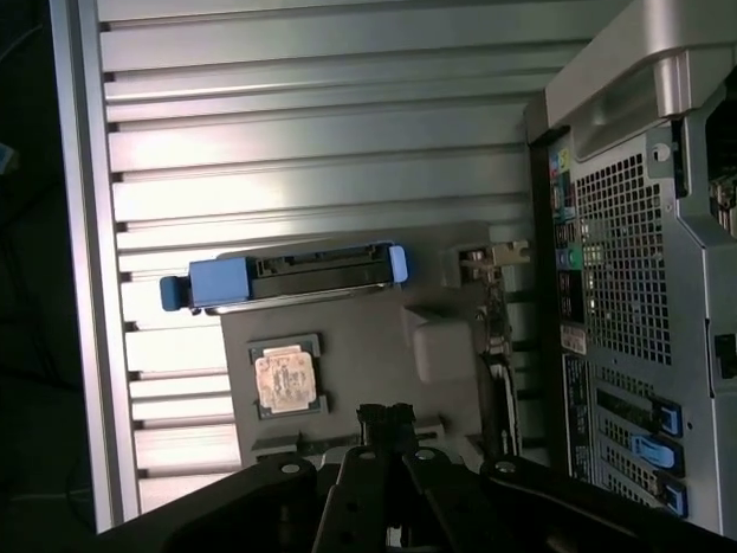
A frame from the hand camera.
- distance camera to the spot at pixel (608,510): 84 mm.
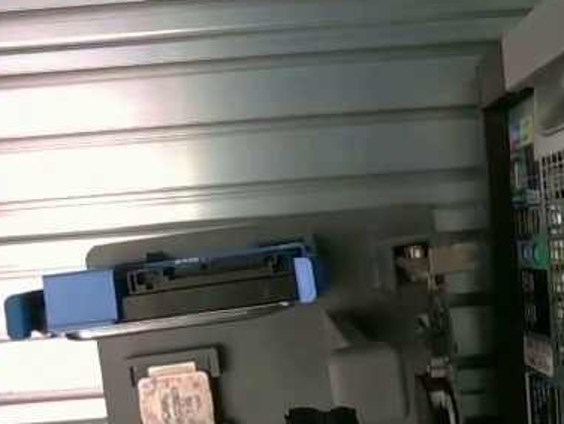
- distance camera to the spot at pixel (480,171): 372 mm.
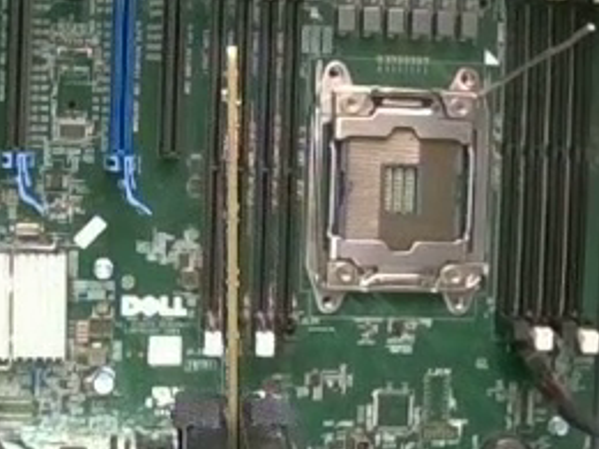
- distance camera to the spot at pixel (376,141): 379 mm.
